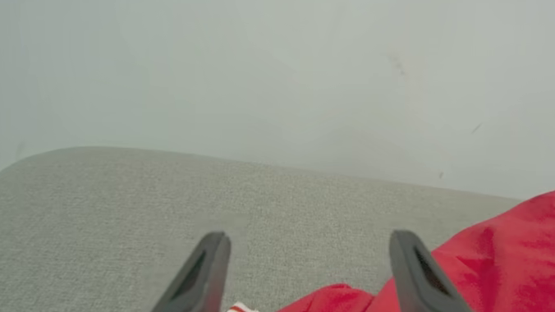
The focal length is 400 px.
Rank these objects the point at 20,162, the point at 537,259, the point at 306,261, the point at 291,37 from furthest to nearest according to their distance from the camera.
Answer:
the point at 291,37, the point at 20,162, the point at 306,261, the point at 537,259

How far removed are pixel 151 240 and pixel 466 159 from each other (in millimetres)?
585

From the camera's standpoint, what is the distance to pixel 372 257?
285 mm

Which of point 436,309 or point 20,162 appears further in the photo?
point 20,162

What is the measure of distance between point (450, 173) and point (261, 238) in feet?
1.707

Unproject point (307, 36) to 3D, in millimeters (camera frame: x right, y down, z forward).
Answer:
(45, -177, 618)

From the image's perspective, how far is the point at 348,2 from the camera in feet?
1.956

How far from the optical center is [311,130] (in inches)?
26.88

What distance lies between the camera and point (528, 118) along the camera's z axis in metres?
0.655

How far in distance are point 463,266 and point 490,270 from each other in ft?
0.045

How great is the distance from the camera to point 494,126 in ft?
2.181

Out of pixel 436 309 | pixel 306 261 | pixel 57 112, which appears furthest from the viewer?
pixel 57 112

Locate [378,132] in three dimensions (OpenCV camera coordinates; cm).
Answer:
(16.9, -3.9, 68.1)

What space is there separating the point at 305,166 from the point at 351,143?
0.293ft

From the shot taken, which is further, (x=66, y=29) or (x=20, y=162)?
(x=66, y=29)

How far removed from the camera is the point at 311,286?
25.4 cm

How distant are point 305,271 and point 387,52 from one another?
452mm

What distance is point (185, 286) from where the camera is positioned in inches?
3.28

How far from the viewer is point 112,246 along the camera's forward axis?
281 mm

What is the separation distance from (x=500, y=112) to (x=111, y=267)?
630 mm

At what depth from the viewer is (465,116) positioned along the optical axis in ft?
2.165

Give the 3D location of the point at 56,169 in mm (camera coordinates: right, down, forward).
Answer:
(-208, 13, 392)

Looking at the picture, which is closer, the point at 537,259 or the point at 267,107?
the point at 537,259
